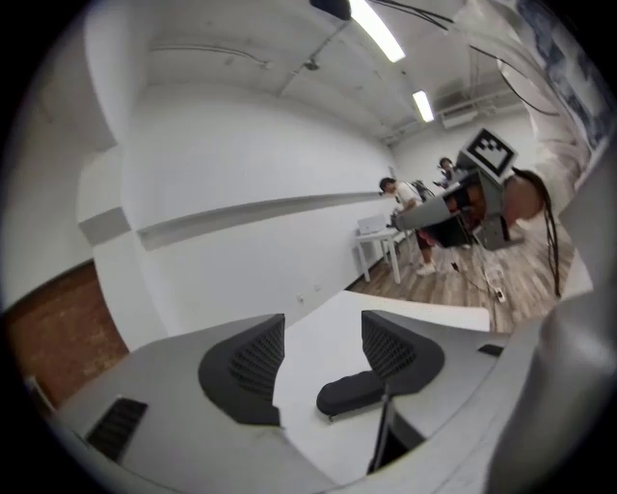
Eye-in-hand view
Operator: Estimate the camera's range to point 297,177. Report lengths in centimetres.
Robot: approx. 147.7 centimetres
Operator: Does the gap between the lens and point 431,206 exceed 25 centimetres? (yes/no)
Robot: no
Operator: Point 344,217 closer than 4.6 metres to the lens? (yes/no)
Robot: yes
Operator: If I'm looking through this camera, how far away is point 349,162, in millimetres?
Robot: approx. 2227 millimetres
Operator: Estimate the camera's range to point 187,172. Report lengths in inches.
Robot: approx. 30.4 inches
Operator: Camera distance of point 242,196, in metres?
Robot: approx. 1.076 metres
